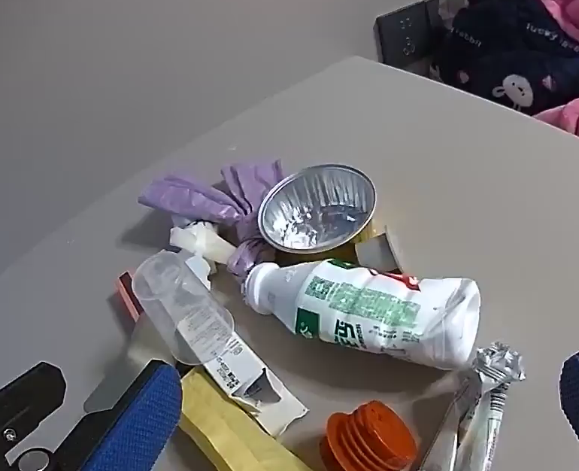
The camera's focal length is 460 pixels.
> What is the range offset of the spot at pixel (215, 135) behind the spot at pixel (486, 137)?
13.0 cm.
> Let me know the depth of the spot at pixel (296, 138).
44.7 cm.
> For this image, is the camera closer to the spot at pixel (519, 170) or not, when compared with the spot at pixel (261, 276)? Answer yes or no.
No.
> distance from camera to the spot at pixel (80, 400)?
29.0 cm.
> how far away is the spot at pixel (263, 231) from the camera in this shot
30.9 cm.
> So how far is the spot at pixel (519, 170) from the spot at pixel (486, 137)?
5.4 cm.
